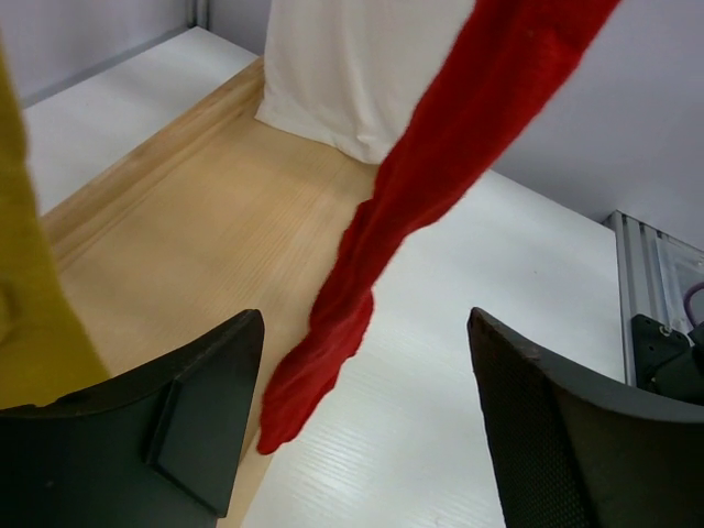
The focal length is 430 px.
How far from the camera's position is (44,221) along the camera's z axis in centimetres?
31.7

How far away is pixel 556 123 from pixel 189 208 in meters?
0.506

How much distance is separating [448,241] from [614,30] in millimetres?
325

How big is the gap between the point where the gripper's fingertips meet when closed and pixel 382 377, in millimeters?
242

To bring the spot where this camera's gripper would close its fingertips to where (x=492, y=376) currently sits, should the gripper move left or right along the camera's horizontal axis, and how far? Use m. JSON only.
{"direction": "right", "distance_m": 0.037}

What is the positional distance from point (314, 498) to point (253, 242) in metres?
0.234

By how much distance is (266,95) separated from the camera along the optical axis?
531 millimetres

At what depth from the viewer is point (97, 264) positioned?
360mm

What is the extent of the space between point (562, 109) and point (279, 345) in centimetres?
50.6

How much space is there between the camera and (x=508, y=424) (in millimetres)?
106

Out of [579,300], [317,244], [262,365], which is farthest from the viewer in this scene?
[579,300]

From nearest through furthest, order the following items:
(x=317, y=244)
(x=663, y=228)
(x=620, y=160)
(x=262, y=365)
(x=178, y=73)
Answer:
(x=262, y=365) → (x=317, y=244) → (x=178, y=73) → (x=620, y=160) → (x=663, y=228)

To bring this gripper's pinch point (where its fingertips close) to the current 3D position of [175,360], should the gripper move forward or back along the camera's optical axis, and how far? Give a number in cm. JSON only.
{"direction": "back", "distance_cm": 5.0}

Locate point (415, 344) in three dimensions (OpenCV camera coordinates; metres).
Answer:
(0.055, 0.076, 0.408)

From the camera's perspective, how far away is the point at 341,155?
548 millimetres

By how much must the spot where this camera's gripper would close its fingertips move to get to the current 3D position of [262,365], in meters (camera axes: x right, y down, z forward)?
(-0.078, 0.063, 0.199)

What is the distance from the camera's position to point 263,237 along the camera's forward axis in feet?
1.412

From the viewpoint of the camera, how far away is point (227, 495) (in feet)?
0.375

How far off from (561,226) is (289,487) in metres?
0.496

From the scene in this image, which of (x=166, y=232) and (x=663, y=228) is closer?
(x=166, y=232)

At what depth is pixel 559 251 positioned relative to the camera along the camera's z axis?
1.846ft

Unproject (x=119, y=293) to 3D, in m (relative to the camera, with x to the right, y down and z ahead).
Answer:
(-0.195, 0.023, 0.350)

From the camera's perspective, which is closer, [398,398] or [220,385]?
[220,385]

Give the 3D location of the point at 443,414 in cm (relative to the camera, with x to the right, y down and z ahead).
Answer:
(7.5, 12.9, 37.1)

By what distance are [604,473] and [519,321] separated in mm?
426

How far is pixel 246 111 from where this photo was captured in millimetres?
539

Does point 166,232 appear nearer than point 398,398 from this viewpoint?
No
